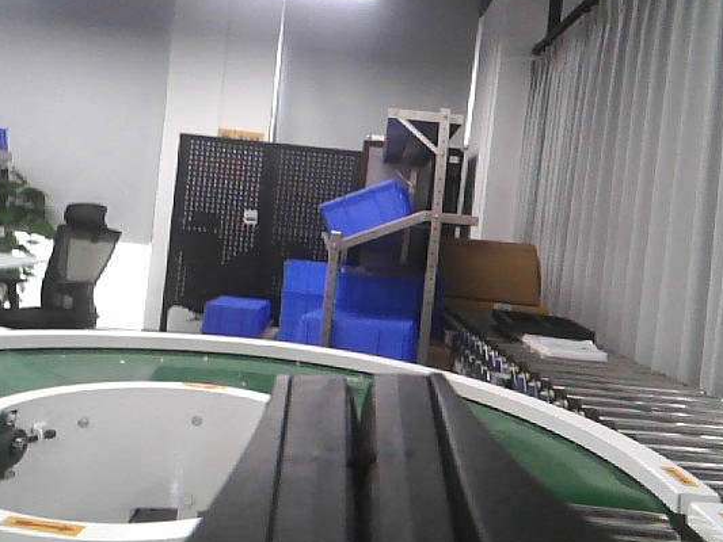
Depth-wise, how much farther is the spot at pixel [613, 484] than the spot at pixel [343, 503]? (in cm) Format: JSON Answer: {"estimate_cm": 103.3}
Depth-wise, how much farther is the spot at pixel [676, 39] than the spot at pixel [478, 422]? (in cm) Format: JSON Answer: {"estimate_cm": 270.0}
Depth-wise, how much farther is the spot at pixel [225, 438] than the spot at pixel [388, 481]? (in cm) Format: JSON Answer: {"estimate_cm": 118.0}
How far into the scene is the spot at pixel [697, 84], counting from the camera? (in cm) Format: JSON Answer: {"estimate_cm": 262.7}
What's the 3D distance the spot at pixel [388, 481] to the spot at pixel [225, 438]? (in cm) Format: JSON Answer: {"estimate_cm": 124.0}
